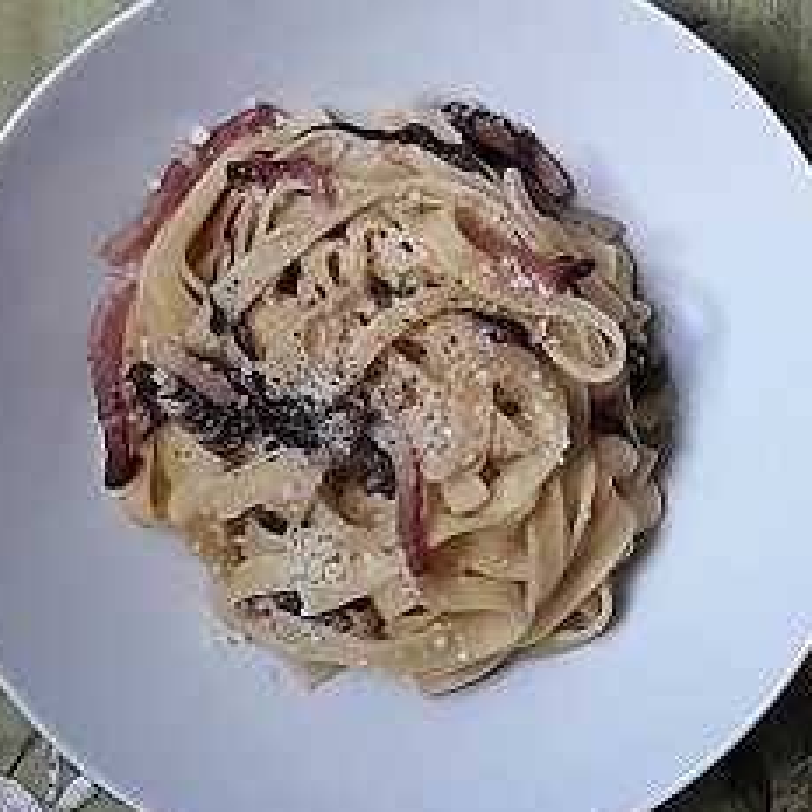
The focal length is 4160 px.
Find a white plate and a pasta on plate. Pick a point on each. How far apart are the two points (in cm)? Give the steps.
White plate: at (145, 586), depth ≈ 95.7 cm
Pasta on plate: at (379, 386), depth ≈ 93.8 cm
Gap in the image plane ≈ 7.2 cm
Depth gap = 95.7 - 93.8 = 1.9 cm
Straight-line distance = √(gap in the image plane² + depth gap²) = √(7.2² + 1.9²) = 7.4 cm
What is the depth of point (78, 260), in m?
0.95
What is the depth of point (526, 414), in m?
0.93
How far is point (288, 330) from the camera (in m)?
0.94
